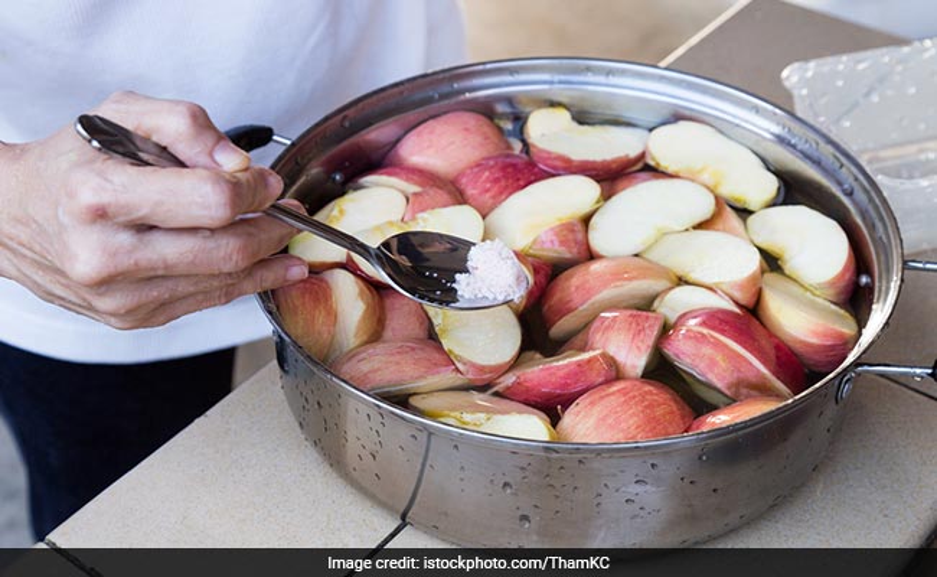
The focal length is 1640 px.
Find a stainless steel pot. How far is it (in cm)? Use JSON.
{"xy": [583, 475], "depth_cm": 61.0}
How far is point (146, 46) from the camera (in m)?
0.735
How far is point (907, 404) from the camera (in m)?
0.743
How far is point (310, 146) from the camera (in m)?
0.759
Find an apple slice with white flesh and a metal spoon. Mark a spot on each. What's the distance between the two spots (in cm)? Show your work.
Apple slice with white flesh: at (485, 414), depth: about 64.6 cm
Metal spoon: at (389, 258), depth: about 68.3 cm
Difference across the image: about 7.3 cm
Depth difference = 68.3 - 64.6 = 3.7 cm
Distance = sqrt(difference across the image^2 + depth difference^2) = sqrt(7.3^2 + 3.7^2) = 8.2 cm
